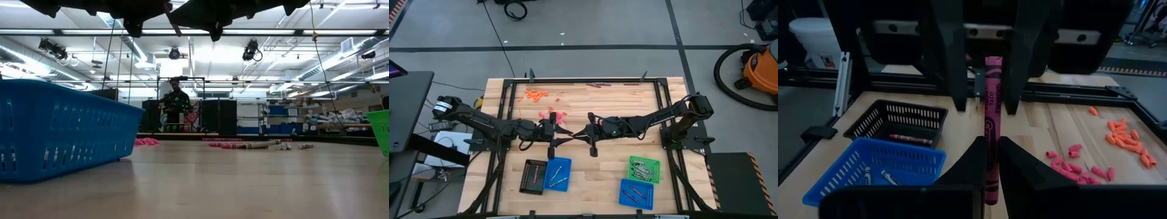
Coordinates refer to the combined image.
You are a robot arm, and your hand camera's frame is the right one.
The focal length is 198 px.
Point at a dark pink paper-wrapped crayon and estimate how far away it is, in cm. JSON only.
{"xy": [990, 131], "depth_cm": 10.0}
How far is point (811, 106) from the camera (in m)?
0.46
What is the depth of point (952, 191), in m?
0.04
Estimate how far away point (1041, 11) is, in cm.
11.8
